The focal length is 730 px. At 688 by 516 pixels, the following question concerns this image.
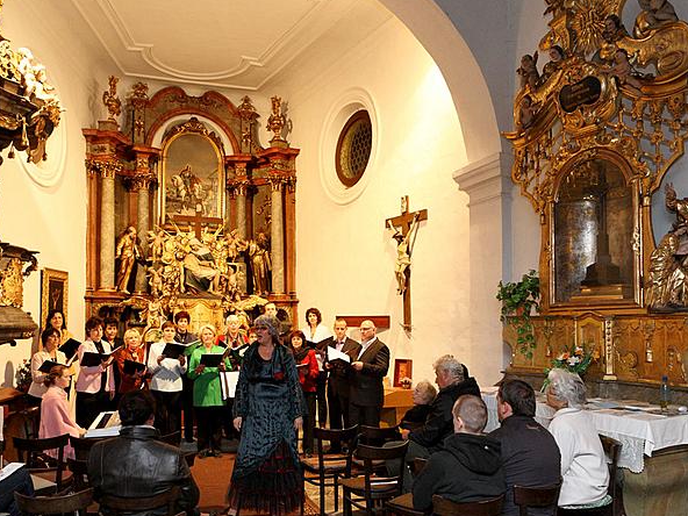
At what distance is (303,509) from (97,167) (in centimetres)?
895

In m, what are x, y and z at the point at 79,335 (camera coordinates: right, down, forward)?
(-4.60, 1.35, 12.58)

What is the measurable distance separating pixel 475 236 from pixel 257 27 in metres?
6.29

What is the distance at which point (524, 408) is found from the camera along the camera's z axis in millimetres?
4170

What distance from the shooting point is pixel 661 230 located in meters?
6.07

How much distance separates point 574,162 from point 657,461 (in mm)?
2823

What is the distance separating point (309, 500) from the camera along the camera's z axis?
22.9 ft

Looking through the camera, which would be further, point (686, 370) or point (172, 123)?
point (172, 123)

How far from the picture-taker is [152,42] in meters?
13.0

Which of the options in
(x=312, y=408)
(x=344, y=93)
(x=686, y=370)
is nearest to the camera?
(x=686, y=370)

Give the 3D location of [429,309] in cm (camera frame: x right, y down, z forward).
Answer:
(119, 72, 1019)

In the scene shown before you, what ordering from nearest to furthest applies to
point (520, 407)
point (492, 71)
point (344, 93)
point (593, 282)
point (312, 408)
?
1. point (520, 407)
2. point (593, 282)
3. point (492, 71)
4. point (312, 408)
5. point (344, 93)

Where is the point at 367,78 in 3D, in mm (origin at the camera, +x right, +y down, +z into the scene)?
(392, -2967, 12111)

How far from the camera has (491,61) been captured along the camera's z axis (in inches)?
313

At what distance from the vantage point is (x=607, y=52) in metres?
6.31

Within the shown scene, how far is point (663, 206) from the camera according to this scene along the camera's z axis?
19.9ft

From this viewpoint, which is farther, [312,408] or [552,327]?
[312,408]

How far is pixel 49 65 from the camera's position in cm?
1110

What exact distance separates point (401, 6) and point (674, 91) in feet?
10.9

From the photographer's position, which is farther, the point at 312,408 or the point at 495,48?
the point at 312,408

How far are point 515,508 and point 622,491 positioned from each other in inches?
60.9

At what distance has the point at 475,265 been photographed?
8399 mm

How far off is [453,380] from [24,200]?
23.4 feet
